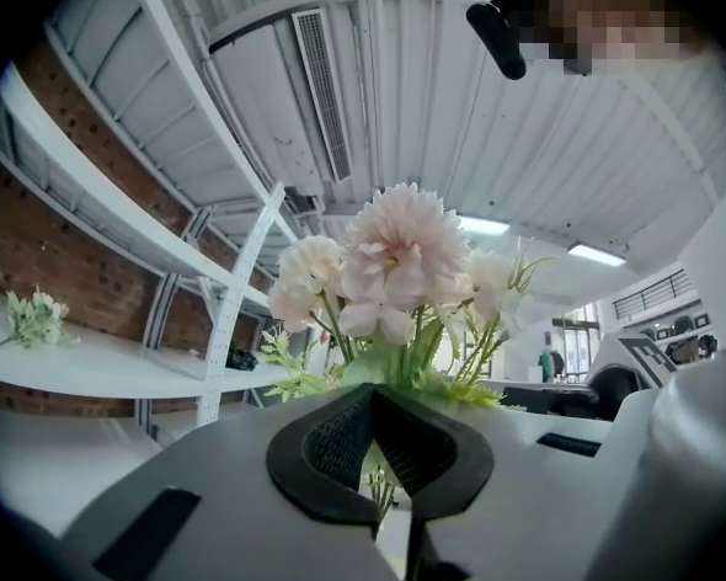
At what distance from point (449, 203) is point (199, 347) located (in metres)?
2.58

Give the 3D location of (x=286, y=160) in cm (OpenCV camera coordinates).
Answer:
(-61.3, -103.1, 125.3)

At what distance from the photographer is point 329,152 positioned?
1190mm

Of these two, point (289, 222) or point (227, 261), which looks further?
point (289, 222)

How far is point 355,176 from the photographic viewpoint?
172.3 centimetres

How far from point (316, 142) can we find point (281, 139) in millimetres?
262

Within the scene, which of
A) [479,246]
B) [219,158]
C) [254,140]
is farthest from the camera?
[479,246]

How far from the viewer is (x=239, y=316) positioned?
141.2cm

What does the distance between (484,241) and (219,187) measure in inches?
108.95

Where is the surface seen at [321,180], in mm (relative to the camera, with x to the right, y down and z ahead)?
(-371, -984, 1510)

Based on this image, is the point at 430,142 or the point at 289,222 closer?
the point at 430,142

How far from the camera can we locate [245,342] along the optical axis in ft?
4.88

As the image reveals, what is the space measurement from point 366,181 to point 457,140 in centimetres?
94.1

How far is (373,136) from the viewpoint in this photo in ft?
4.22

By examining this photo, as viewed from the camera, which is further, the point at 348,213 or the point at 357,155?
the point at 348,213

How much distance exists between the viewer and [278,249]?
1.25m

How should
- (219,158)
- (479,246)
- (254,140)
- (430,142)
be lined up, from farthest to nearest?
(479,246) → (430,142) → (254,140) → (219,158)

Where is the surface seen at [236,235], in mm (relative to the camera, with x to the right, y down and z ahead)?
(-891, -389, 1153)

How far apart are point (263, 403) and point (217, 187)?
166.3 centimetres

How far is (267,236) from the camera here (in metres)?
1.12

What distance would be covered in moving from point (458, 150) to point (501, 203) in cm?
79.7

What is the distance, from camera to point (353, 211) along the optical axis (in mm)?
2000

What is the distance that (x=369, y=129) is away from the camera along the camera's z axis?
4.065 ft
